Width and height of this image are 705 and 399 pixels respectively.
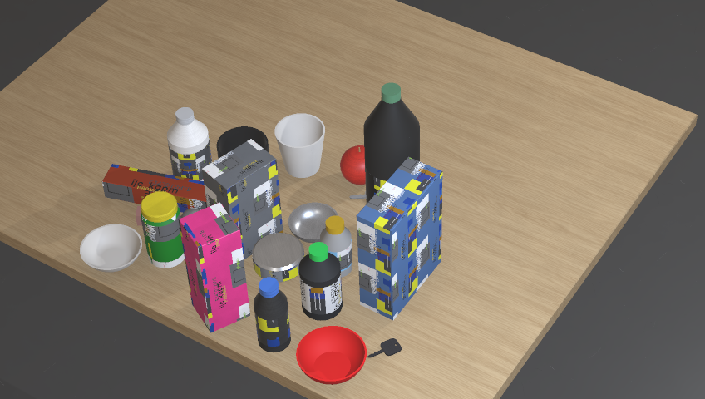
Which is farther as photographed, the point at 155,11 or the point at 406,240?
the point at 155,11

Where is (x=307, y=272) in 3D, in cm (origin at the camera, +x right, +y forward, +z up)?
(-7.0, 241.0, -11.3)

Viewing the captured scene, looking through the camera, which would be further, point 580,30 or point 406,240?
point 580,30

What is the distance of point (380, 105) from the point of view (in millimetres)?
2403

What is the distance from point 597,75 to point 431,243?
162.9 centimetres

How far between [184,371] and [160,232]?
3.014 ft

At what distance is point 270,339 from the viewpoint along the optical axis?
240.7 cm

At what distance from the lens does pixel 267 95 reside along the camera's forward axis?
285.1 cm

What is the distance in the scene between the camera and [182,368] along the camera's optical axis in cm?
335.7

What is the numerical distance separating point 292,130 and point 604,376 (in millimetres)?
1010

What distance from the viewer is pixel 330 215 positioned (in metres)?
2.613

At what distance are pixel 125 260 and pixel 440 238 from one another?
1.712ft

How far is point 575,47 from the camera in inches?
159.76

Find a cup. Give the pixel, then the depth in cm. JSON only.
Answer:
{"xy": [300, 144], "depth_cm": 272.3}

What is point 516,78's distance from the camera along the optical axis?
2.861 m

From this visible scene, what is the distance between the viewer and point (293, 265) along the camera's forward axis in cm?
251.3

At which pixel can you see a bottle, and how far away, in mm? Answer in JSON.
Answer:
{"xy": [338, 243], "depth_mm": 2480}

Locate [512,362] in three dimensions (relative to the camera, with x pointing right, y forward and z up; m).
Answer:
(0.247, 2.402, -0.251)

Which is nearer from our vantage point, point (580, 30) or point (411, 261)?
point (411, 261)
